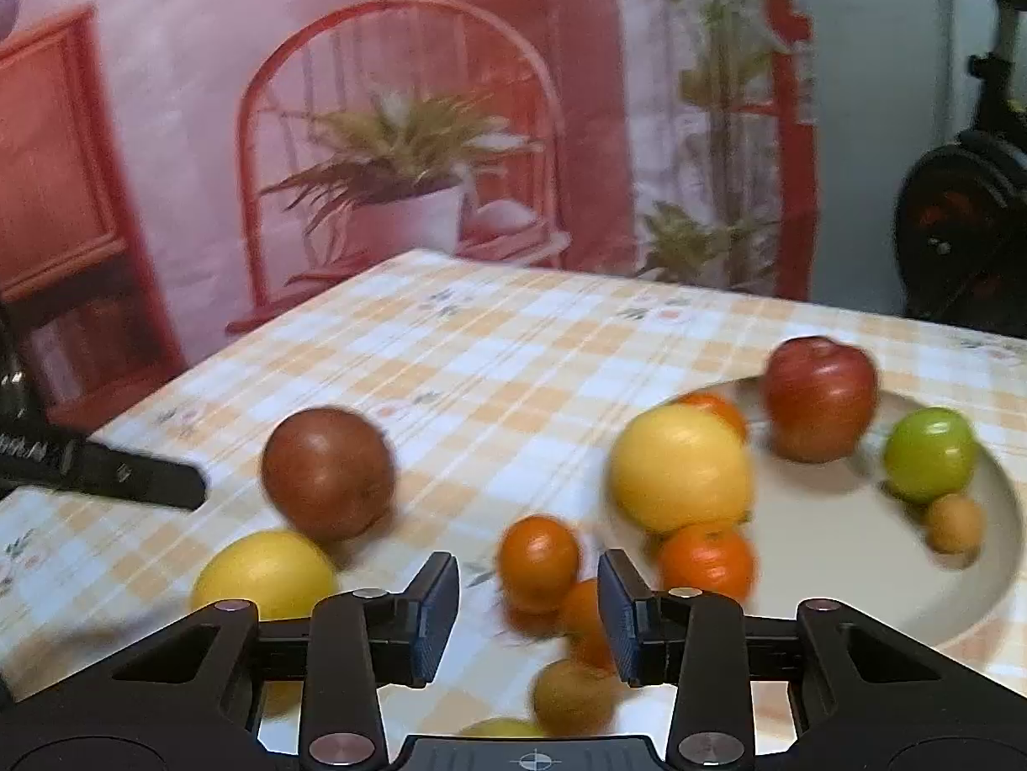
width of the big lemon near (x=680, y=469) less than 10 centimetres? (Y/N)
Y.
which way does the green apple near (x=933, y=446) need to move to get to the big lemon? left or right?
Left.
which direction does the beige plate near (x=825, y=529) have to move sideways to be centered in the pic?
Left.
